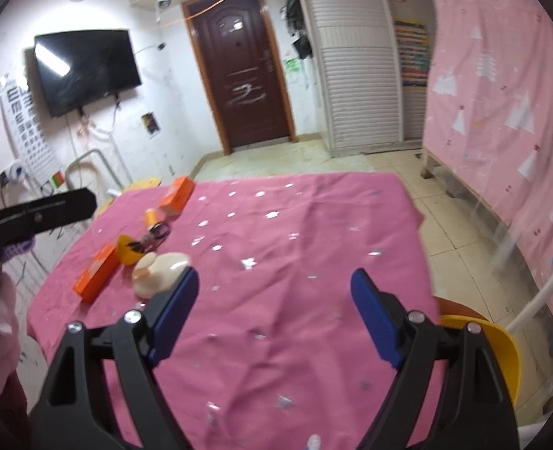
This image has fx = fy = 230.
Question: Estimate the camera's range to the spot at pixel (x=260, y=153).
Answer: 2.49 m.

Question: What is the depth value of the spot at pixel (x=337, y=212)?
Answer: 0.25 m.

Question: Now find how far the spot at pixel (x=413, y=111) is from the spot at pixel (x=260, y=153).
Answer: 1.73 m.

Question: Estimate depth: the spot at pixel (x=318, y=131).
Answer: 2.46 m.

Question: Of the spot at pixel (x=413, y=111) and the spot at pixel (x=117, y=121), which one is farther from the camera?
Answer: The spot at pixel (x=413, y=111).

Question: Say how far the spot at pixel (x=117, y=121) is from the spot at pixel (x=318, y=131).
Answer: 2.10 m.

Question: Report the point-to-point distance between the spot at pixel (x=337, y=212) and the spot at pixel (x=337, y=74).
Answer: 1.83 m.

